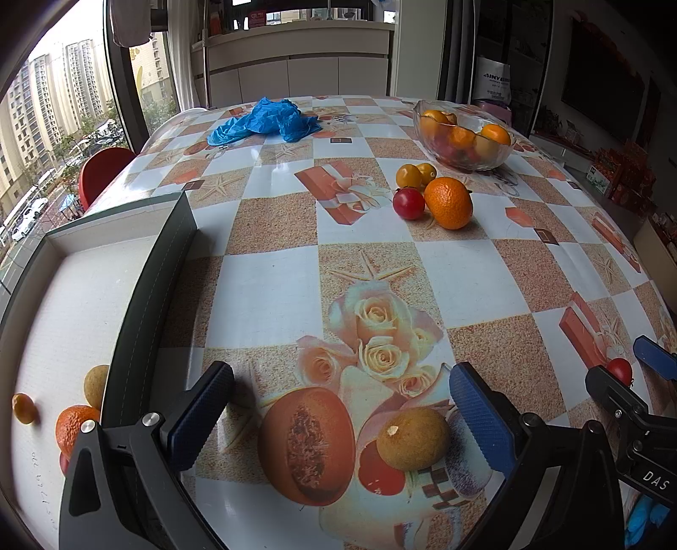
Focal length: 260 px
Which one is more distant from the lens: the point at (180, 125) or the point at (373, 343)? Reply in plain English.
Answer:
The point at (180, 125) is deeper.
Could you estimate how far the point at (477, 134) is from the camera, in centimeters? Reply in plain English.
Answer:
Around 19.1 centimetres.
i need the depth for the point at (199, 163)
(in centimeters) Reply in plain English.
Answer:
It's about 25.5 centimetres away.
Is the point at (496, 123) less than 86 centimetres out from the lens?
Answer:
Yes
